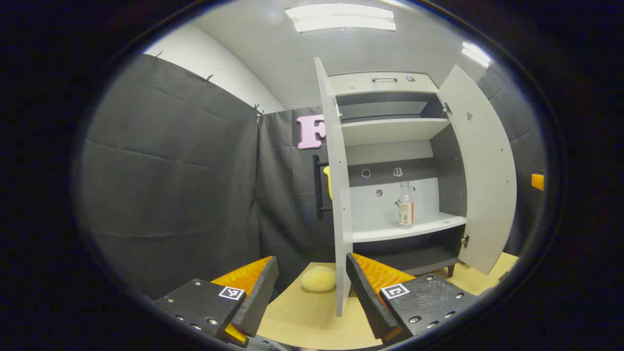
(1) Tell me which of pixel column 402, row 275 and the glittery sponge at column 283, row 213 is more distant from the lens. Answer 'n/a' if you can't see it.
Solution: n/a
